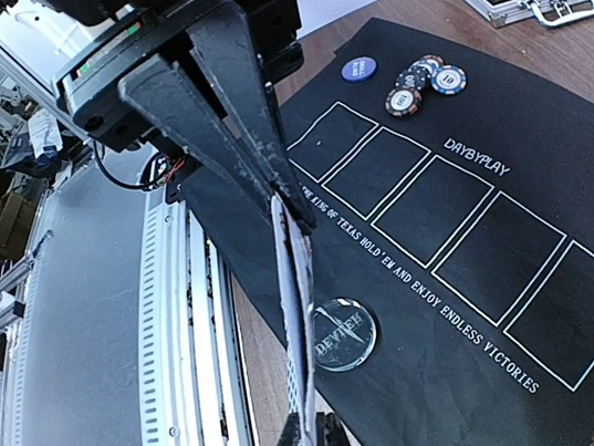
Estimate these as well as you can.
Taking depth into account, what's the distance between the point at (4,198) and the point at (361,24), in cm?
My estimate is 323.0 cm.
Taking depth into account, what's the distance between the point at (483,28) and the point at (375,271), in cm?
My estimate is 35.6 cm.
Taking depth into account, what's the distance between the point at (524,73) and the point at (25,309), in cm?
My estimate is 89.3 cm.
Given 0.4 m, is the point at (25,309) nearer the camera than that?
no
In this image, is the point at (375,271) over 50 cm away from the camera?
no
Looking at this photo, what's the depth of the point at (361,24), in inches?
20.7 in.
